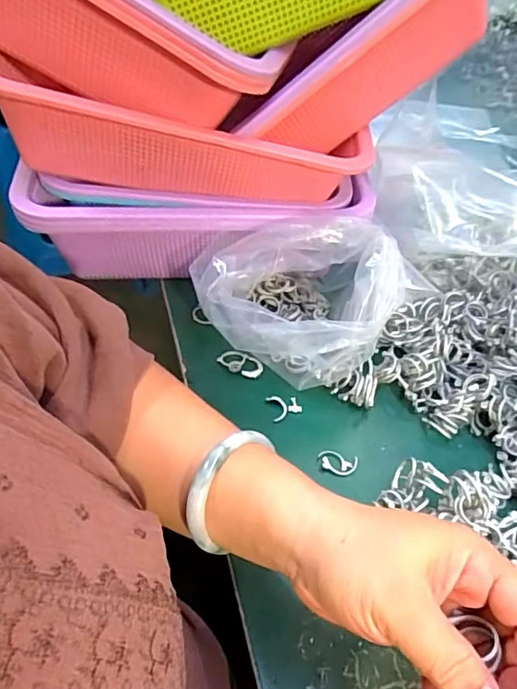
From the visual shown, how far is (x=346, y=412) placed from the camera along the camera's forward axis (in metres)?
0.419

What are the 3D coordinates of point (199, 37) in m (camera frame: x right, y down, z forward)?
(-0.034, -0.182, 0.344)

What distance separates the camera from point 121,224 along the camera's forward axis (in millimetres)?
439

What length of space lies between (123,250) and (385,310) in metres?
0.228

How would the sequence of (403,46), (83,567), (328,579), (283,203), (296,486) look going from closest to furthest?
(83,567), (328,579), (296,486), (403,46), (283,203)

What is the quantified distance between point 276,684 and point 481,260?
409mm

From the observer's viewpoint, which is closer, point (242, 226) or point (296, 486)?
point (296, 486)

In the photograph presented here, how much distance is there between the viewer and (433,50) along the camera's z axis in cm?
42.3

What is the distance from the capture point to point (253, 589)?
1.030 feet

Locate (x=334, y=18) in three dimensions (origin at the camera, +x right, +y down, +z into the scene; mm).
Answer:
(55, -222, 391)

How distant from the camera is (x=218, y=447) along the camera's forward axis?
26.8cm

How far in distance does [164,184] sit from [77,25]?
0.386 ft

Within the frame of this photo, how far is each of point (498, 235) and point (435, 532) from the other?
0.307m

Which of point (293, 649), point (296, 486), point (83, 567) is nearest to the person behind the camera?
point (83, 567)

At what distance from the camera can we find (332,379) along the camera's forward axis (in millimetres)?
425

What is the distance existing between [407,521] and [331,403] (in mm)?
205

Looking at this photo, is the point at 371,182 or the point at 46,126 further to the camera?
the point at 371,182

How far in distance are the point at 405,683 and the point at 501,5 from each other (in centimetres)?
123.0

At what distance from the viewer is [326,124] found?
17.31 inches

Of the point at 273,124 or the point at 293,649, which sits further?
the point at 273,124

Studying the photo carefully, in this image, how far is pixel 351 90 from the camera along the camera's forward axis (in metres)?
0.419

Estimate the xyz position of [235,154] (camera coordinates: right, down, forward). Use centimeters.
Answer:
(-1.6, -13.9, 41.5)

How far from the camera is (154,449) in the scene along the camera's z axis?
0.915 feet
